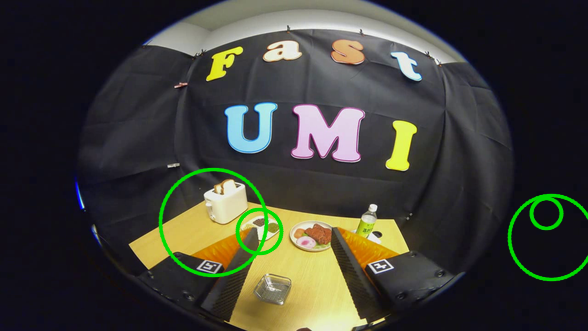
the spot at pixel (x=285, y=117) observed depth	29.0 inches
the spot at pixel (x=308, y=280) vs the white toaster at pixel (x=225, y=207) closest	The spot at pixel (x=308, y=280)
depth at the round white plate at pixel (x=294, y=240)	21.6 inches
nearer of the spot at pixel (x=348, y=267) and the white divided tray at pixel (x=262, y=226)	The spot at pixel (x=348, y=267)
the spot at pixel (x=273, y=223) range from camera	26.0 inches
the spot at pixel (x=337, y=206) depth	32.5 inches
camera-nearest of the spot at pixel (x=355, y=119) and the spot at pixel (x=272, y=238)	The spot at pixel (x=272, y=238)
